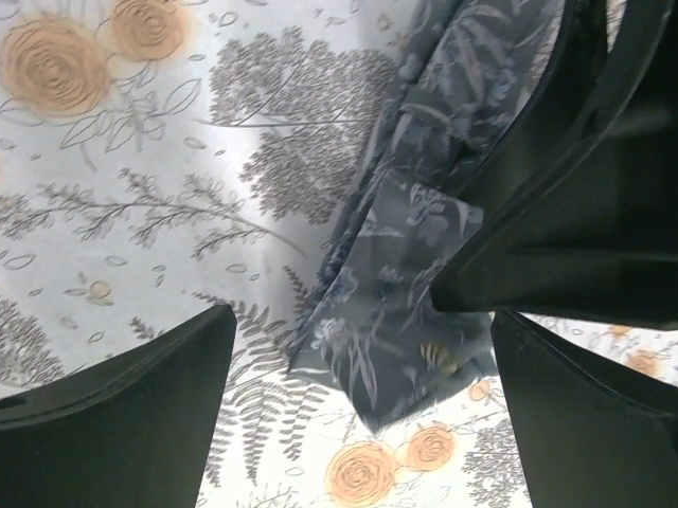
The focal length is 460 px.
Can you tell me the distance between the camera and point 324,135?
8.67 inches

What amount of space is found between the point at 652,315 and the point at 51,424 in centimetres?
14.7

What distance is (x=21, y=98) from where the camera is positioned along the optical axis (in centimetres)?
19.3

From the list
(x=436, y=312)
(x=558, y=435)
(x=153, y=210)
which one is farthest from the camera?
(x=153, y=210)

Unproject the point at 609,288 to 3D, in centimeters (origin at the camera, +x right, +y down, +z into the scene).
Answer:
(8.8, 1.1, 14.2)

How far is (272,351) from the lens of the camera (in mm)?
225

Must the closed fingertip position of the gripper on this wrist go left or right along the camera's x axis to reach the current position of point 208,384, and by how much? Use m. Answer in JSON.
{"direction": "left", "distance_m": 0.044}

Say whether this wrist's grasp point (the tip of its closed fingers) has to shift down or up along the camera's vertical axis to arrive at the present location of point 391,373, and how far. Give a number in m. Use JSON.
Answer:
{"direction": "down", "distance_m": 0.028}

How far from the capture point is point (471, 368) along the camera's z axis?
181 mm

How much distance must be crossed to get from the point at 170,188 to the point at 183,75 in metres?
0.050

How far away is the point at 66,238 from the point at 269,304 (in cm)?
9.1

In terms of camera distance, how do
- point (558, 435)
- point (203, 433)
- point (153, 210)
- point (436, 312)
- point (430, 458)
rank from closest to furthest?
1. point (558, 435)
2. point (203, 433)
3. point (436, 312)
4. point (153, 210)
5. point (430, 458)

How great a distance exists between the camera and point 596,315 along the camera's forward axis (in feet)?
0.451

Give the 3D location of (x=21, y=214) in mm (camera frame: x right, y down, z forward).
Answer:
(-131, -16, 197)

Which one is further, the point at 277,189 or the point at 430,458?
the point at 430,458

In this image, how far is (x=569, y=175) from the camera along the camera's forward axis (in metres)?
0.127

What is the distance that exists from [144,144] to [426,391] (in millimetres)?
160

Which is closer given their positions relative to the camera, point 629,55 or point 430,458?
point 629,55

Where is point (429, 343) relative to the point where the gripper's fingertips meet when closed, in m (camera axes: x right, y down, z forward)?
(0.028, 0.016, 0.034)

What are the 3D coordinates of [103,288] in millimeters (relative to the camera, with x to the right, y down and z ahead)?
(-103, 15, 207)

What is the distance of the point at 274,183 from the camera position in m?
0.218

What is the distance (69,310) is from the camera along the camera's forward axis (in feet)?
0.672

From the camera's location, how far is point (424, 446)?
249mm

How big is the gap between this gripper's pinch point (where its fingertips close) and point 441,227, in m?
0.060

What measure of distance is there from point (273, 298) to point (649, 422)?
0.580 feet

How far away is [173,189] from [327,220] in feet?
0.234

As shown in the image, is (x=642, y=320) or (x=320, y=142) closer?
(x=642, y=320)
